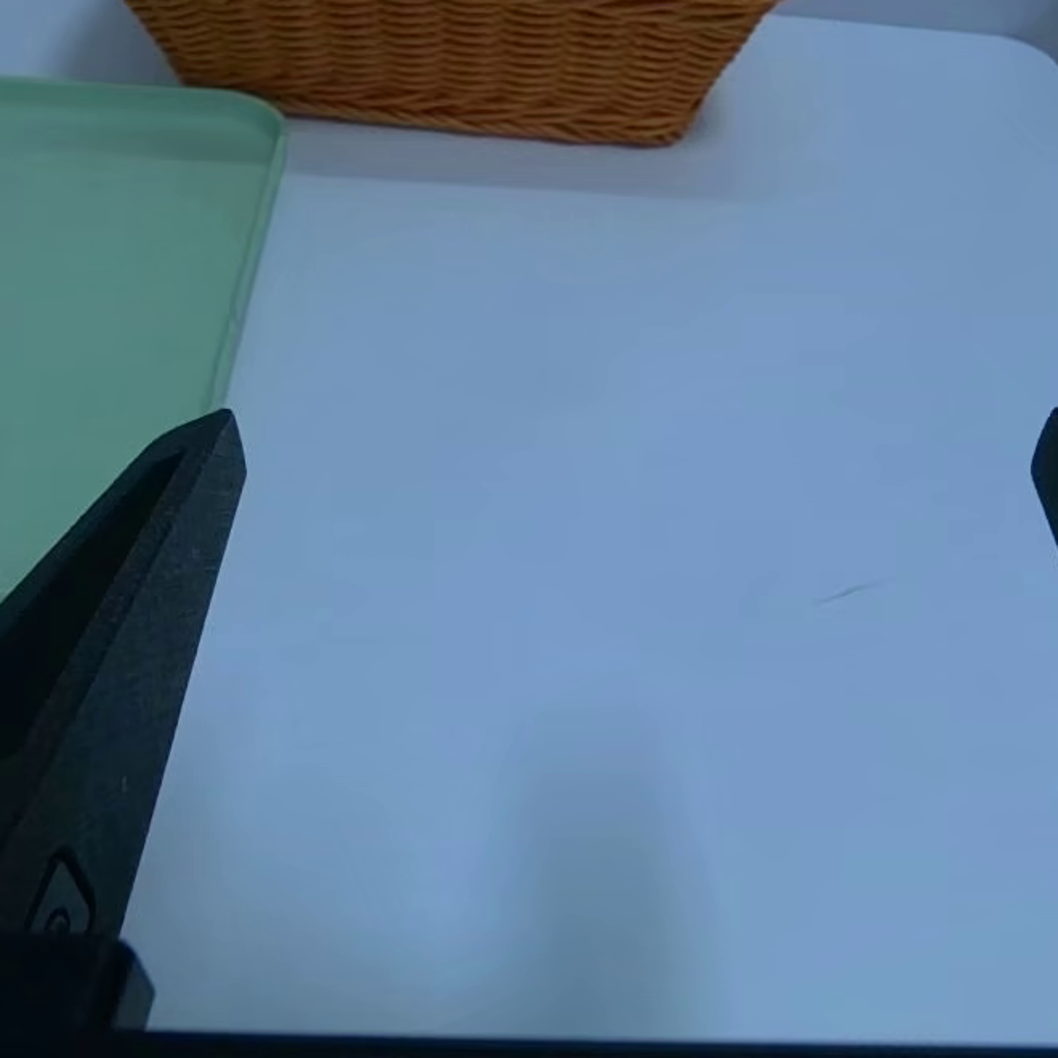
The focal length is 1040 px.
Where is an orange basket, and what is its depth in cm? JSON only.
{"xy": [561, 34], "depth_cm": 40.9}
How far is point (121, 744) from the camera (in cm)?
8.5
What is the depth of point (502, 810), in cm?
25.0
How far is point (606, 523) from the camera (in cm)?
31.5
